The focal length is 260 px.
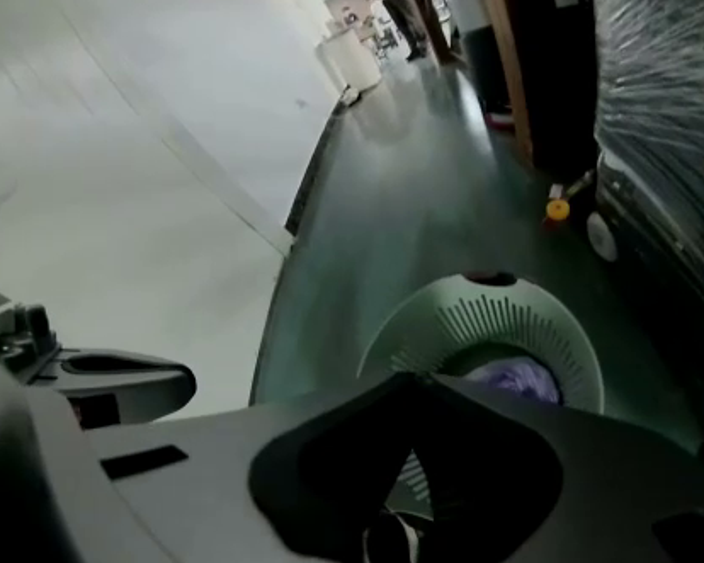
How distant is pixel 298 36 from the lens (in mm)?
2017

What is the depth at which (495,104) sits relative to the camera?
859mm

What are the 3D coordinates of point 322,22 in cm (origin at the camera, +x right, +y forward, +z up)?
(-65.1, 270.3, 361.6)

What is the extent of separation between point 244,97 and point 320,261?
42.23 inches

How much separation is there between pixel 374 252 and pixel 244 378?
68.0 centimetres

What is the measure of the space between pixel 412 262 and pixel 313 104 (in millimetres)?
1959

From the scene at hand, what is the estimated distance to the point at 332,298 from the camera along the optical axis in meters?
0.97

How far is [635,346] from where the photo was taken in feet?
1.11

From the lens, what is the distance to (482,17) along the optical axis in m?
0.56

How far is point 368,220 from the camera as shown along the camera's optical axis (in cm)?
109.1

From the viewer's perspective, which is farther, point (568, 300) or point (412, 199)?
point (412, 199)

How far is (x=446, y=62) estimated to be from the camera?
1831 mm

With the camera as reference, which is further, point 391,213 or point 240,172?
point 240,172

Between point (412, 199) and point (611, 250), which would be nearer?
point (611, 250)

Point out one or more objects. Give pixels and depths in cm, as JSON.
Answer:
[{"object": "purple clothes", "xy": [517, 380], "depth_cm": 41.1}, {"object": "basket", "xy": [483, 315], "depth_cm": 44.0}]

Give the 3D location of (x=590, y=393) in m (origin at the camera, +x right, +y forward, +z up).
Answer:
(0.278, 0.219, -0.150)

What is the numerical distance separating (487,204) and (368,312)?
21.40 inches

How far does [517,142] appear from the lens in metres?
0.81
